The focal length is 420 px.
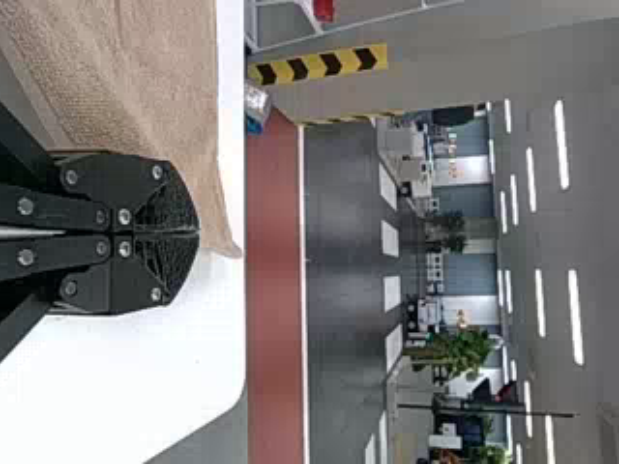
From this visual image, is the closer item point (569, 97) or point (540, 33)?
point (540, 33)

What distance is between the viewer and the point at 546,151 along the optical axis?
6922 mm

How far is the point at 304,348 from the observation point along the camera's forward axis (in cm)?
312.2

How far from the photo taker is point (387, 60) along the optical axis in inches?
84.74

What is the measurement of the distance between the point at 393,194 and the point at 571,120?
134.07 inches

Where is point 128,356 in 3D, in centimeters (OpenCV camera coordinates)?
(-15.5, 10.7, 37.2)

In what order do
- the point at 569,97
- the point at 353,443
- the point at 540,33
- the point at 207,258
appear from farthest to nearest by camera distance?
the point at 569,97
the point at 353,443
the point at 540,33
the point at 207,258

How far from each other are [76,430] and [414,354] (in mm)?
8417

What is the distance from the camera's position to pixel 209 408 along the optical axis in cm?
47.7

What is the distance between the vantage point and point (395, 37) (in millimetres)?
2110

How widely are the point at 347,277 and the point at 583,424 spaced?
397.2 centimetres

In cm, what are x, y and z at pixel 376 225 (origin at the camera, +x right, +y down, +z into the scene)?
(98.6, -10.0, 610.4)

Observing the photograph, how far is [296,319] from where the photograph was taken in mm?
2990

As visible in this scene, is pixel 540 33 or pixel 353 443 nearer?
pixel 540 33

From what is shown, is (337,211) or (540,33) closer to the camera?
(540,33)

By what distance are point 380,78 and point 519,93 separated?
926 mm

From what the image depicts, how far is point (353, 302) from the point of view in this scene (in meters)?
4.602

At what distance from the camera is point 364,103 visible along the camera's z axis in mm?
2675

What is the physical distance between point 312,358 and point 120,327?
3045mm

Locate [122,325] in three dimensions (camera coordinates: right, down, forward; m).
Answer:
(-0.158, 0.080, 0.368)

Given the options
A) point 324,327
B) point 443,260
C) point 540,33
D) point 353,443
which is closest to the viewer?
point 540,33

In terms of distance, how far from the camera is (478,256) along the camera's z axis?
1319.1cm

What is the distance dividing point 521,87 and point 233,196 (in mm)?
2499
